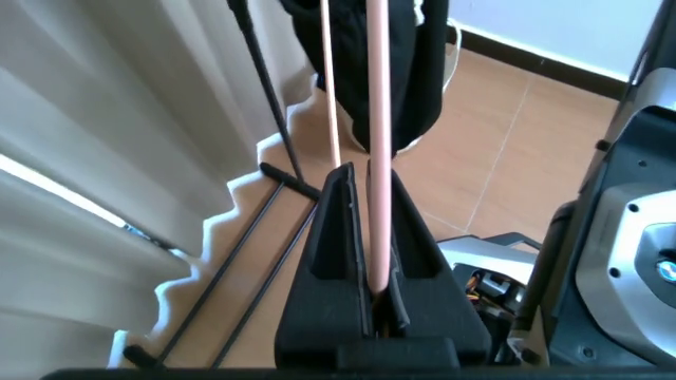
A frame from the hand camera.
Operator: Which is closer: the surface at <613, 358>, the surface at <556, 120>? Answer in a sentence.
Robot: Of the surface at <613, 358> and the surface at <556, 120>, the lower depth value goes to the surface at <613, 358>.
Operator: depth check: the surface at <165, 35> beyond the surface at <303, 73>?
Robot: No.
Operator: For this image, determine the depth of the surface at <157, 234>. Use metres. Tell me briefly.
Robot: The depth of the surface at <157, 234> is 0.940 m.
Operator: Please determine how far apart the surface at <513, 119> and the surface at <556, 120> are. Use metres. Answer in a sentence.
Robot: The estimated distance from the surface at <556, 120> to the surface at <513, 119> is 0.159 m.
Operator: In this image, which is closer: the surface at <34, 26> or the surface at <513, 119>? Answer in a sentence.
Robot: Out of the surface at <34, 26> and the surface at <513, 119>, closest to the camera is the surface at <34, 26>.
